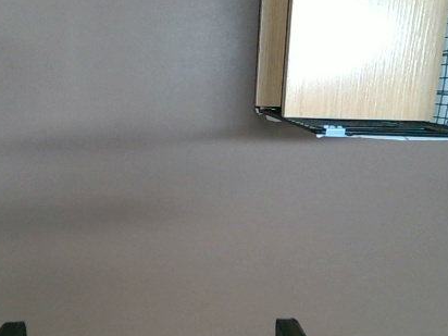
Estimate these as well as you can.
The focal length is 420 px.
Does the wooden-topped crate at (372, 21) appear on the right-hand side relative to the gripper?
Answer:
yes
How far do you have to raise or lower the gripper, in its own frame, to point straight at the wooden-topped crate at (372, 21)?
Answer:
up by 0.167 meters
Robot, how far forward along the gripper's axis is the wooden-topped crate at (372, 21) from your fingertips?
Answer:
0.274 meters
